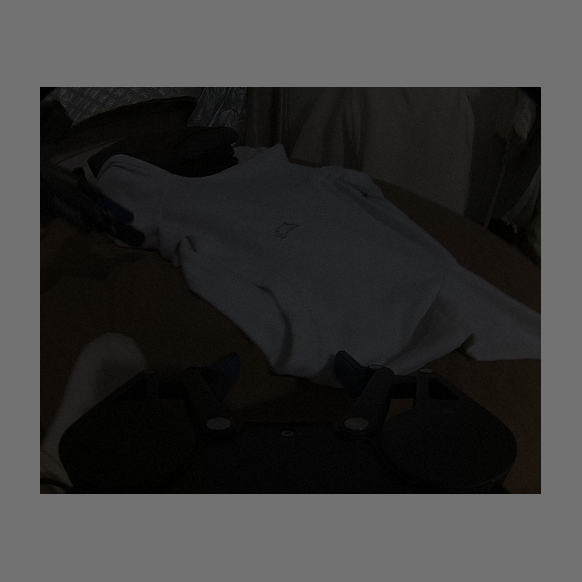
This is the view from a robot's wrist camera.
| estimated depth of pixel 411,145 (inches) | 25.3 |
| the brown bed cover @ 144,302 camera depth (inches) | 8.4 |
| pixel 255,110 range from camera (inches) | 38.3 |
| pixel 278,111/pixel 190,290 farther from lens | pixel 278,111 |
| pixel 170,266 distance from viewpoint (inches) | 10.1 |
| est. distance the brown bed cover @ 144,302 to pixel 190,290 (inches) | 2.2 |
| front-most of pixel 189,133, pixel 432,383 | pixel 432,383 |
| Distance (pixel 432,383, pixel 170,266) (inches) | 11.0 |
